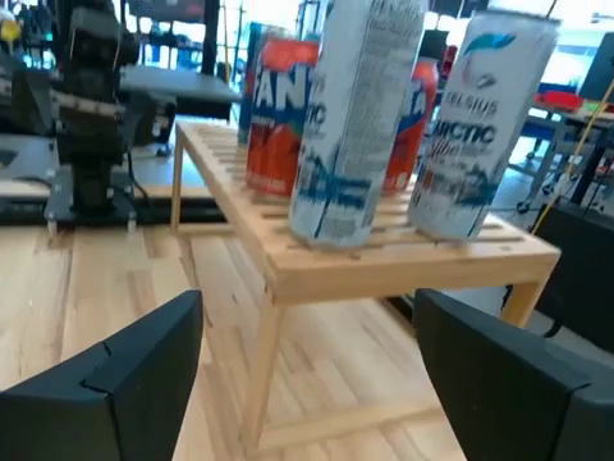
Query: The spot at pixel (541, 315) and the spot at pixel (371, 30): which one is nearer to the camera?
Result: Closer: the spot at pixel (371, 30)
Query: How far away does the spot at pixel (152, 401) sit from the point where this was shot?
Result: Estimated at 7 cm.
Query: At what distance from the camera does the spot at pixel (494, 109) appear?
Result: Its depth is about 28 cm.
